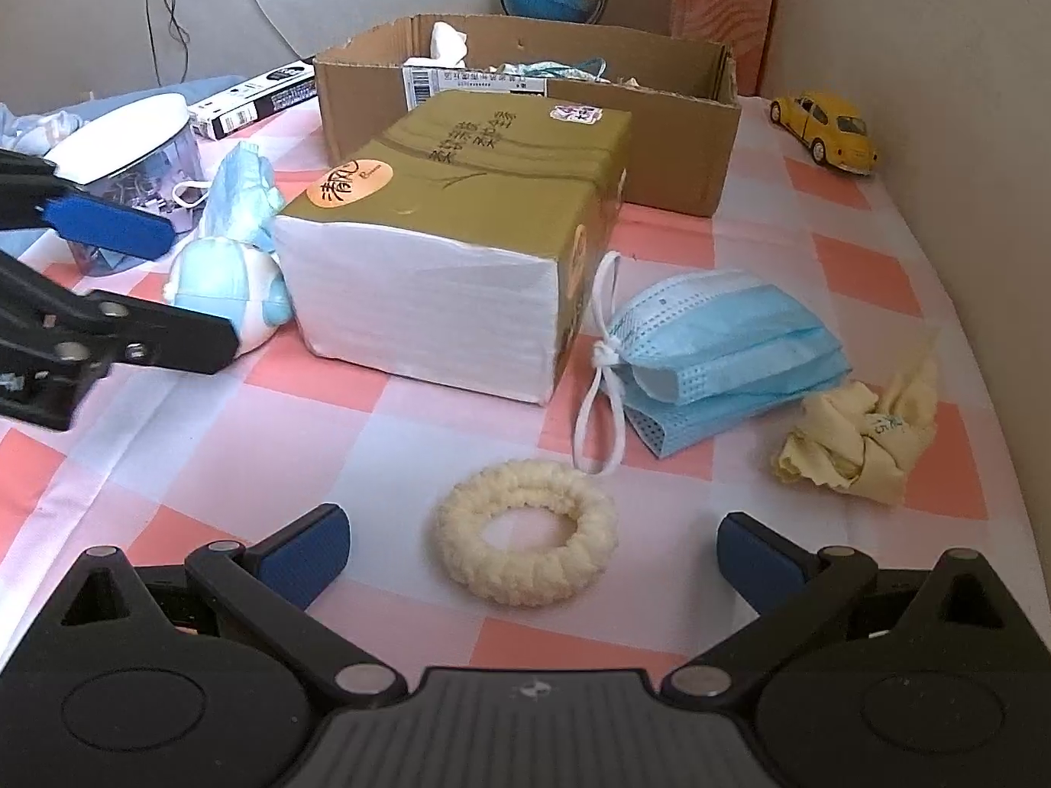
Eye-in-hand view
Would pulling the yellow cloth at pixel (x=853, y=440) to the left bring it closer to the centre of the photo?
yes
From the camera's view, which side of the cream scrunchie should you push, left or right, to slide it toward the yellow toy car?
left
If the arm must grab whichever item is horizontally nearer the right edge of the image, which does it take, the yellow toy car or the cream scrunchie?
the yellow toy car
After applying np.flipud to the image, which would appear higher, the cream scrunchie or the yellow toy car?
the cream scrunchie
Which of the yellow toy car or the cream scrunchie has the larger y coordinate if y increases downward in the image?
the cream scrunchie
